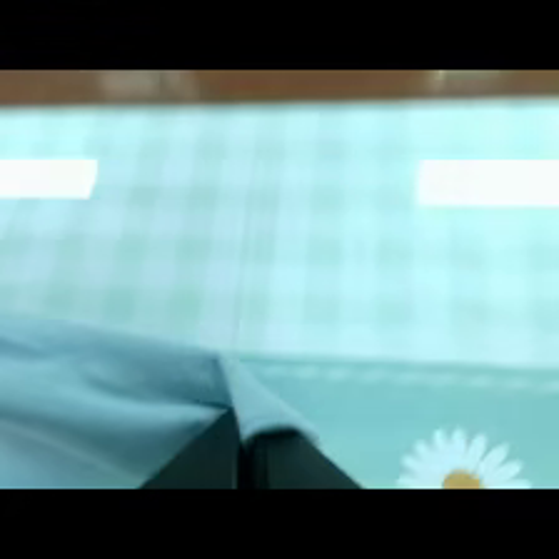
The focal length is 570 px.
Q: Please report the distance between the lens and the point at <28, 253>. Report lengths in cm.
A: Depth: 74.9 cm.
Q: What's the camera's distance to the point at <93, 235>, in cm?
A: Close to 75.0 cm.
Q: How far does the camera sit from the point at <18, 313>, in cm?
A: Its depth is about 71.2 cm.
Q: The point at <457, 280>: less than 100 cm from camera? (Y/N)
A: Y.
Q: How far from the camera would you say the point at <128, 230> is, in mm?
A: Maybe 748 mm.
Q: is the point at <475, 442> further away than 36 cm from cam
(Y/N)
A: Y.
